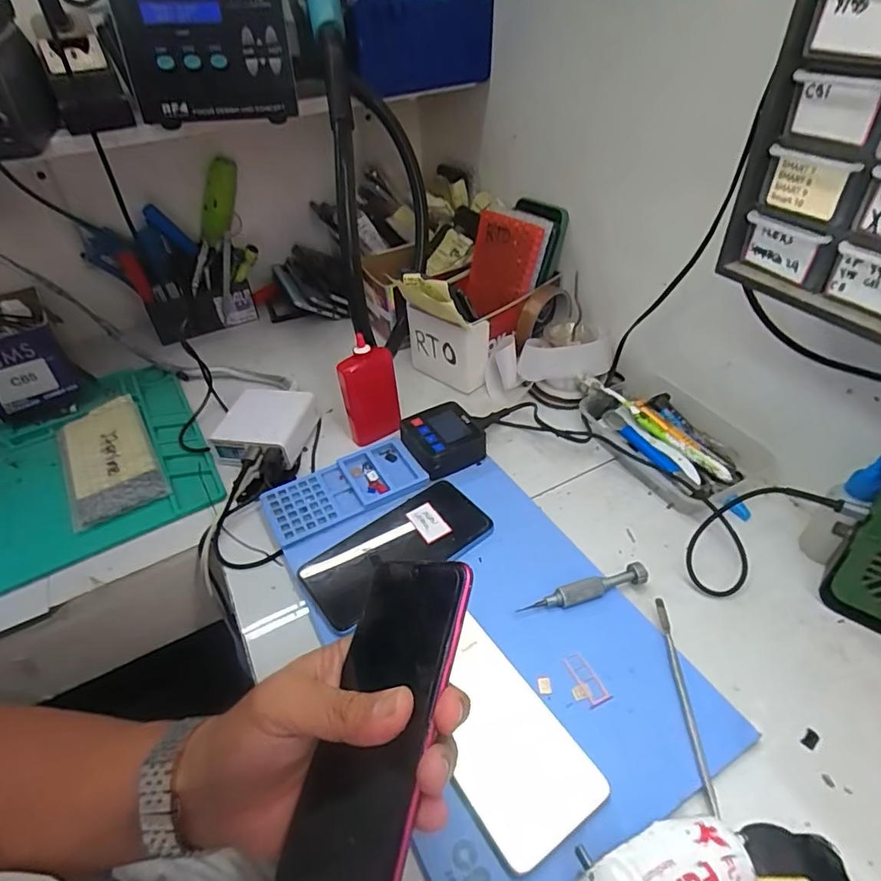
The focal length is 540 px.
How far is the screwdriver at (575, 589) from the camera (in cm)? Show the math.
Edge pixels: (518, 612), (647, 570)
True span across the line of sight ≈ 10.8 cm
Span in the image = √((647 - 518)² + (612 - 570)²) = 136 px
Distance = focal length × true span / span in the image = 540 × 10.8 / 136 = 42.9 cm
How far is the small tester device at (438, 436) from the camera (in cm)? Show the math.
Edge pixels: (413, 456), (482, 427)
True span across the line of sight ≈ 7.7 cm
Span in the image = √((482 - 413)² + (456 - 427)²) = 75 px
Distance = focal length × true span / span in the image = 540 × 7.7 / 75 = 55.4 cm
